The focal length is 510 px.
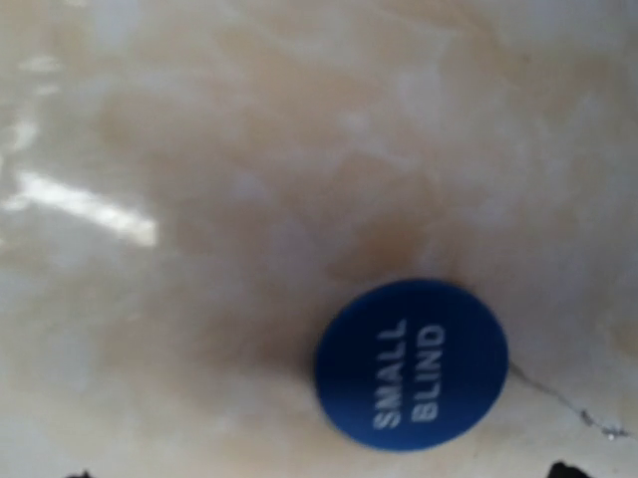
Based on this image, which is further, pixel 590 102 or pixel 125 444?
pixel 125 444

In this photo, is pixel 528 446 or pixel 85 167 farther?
pixel 528 446

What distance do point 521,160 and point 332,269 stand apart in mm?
52

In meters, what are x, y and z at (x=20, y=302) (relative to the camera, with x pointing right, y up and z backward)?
(-0.077, -0.016, -0.121)

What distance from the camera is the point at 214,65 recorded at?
0.107 meters

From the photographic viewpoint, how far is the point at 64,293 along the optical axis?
0.396 ft

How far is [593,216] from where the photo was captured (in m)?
0.118

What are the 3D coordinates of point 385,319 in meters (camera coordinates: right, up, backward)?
(0.017, -0.019, -0.122)

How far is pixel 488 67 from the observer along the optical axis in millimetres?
108

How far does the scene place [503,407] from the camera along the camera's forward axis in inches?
5.22

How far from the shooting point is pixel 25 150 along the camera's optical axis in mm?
111

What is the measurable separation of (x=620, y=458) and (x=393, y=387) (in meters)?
0.085

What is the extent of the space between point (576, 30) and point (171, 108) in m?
0.095

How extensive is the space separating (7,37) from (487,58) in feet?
0.363

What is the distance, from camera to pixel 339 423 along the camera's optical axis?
129mm

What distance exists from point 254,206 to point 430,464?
89mm

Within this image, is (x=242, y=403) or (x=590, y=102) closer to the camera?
(x=590, y=102)

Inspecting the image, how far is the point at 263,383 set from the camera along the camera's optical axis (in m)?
0.129

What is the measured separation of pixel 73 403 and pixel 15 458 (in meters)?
0.034

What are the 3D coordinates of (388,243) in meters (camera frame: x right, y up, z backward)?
(0.017, -0.001, -0.119)

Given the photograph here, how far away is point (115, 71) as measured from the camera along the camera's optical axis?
0.106 meters
